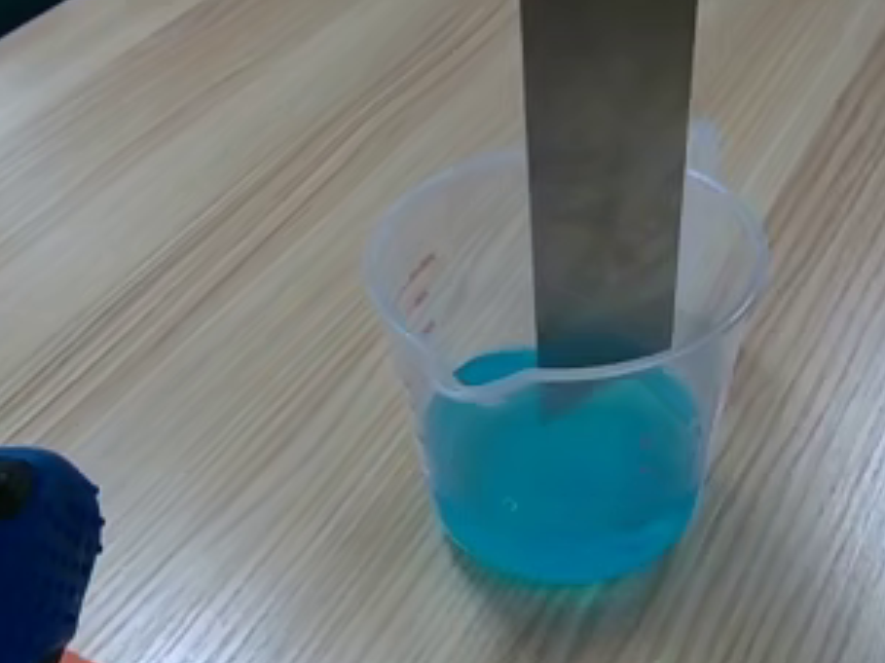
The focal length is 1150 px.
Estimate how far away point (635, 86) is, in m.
0.233
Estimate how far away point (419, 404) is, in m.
0.280
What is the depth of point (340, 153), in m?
0.481
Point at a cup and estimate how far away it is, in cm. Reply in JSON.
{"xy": [565, 471], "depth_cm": 27.2}
